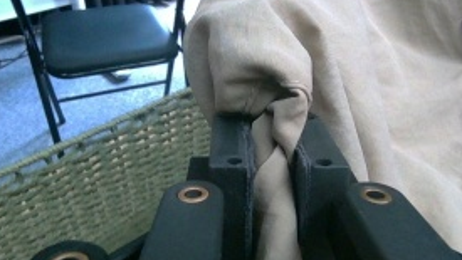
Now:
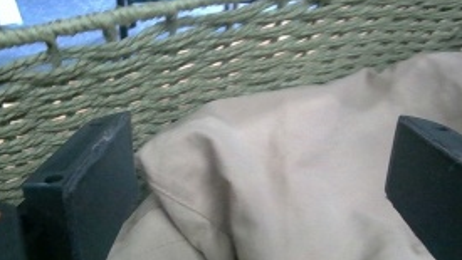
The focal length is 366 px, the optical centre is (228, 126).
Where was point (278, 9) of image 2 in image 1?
[142, 122]
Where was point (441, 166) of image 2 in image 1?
on the gripper
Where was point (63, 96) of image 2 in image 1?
[26, 198]
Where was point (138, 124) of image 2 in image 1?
[74, 205]
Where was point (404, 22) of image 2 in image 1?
hidden
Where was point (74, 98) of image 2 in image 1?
[33, 198]
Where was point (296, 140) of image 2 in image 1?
hidden
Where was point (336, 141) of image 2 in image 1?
hidden
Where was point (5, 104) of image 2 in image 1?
out of view
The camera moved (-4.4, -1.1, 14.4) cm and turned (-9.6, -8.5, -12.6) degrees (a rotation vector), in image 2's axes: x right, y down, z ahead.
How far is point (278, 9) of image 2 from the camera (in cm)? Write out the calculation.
In image 1: (142, 122)
Lens distortion: small
With the camera's turn undone = (142, 122) rotated by (9.6, 8.5, 12.6) degrees = (206, 48)
Disparity in x = 206 − 278 = -72 px
Pixels from centre = 206 − 228 = -22 px
Depth = (focal length × move right − pixels from centre × move ahead) ÷ disparity = (366 × (-4.4) − (-22) × 14.4) ÷ (-72) = (-1610.4 − (-316.8)) ÷ (-72) = -1293.6 ÷ (-72) = 18.0 cm
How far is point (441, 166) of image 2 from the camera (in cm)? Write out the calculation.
In image 1: it moves with the camera, so can't triangulate
Depth ≈ 7.9 cm
